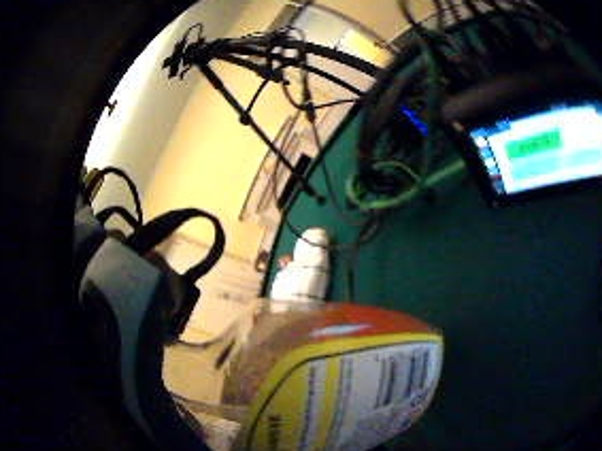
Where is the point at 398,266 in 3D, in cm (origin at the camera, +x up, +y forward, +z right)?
(-5.3, 17.5, 12.1)

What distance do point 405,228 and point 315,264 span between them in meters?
0.184

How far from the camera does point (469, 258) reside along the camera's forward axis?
3.67 inches

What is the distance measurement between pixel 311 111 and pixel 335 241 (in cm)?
27.4

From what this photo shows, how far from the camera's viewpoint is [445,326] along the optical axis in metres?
0.092

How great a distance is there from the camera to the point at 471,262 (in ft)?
0.295

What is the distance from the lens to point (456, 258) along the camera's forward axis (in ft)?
0.349

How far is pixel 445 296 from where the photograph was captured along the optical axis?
0.104 m

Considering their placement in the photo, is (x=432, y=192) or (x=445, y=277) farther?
(x=432, y=192)

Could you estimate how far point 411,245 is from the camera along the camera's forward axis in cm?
16.6

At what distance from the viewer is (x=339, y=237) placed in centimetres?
35.6

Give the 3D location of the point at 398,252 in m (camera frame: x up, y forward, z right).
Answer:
(-0.035, 0.183, 0.126)

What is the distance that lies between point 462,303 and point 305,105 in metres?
0.351

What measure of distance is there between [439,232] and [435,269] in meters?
0.040

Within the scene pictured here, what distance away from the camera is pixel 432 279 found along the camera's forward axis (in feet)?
0.408

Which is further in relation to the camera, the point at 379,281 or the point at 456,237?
the point at 379,281

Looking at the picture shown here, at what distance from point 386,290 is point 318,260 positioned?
0.156m

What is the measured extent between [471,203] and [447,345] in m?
0.143

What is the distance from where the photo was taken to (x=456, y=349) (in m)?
0.070

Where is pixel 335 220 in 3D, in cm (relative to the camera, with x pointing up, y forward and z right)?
(1.4, 40.3, 8.5)
